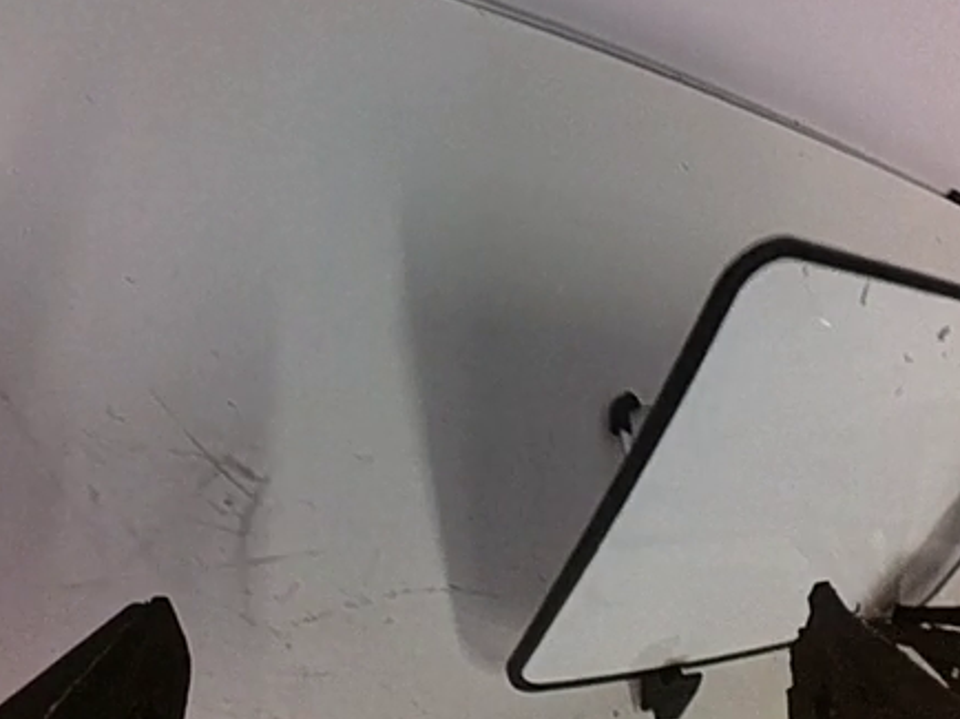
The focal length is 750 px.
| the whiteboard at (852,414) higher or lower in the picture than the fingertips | higher |
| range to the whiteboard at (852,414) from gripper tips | 211 mm |
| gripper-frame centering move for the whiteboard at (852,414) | right: 134 mm; down: 73 mm |
